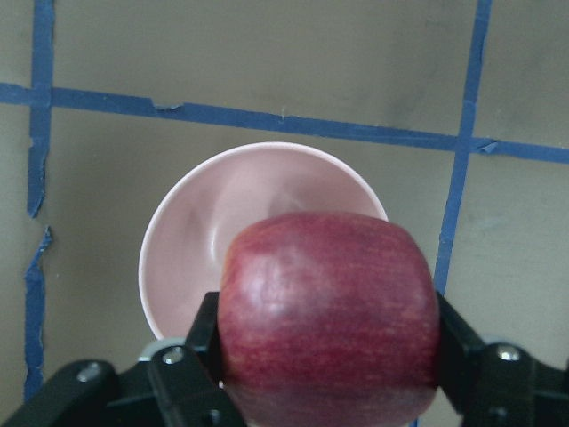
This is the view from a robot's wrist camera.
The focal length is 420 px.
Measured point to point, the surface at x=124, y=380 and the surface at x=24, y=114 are 169 mm apart.
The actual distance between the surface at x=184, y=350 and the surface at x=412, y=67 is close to 211 mm.
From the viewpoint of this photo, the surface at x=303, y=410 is 116 mm away.
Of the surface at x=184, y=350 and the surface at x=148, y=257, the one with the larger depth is the surface at x=148, y=257.
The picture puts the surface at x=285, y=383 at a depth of 113 mm.
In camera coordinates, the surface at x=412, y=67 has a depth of 248 mm.
